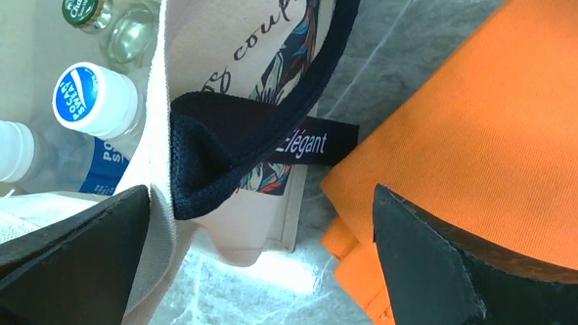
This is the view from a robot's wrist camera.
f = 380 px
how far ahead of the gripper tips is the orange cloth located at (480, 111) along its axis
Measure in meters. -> about 0.104 meters
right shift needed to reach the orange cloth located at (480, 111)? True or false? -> true
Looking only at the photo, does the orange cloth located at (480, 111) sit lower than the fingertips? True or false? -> false
